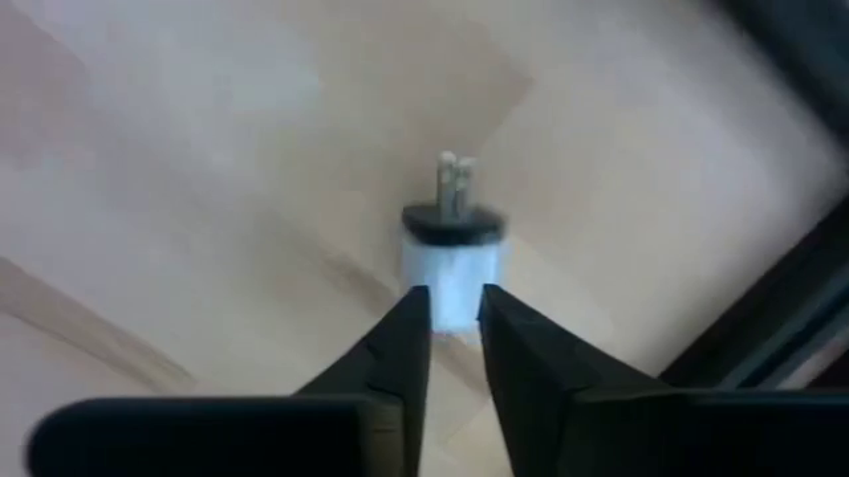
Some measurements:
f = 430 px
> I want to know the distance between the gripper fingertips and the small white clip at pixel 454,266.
around 0.021 m
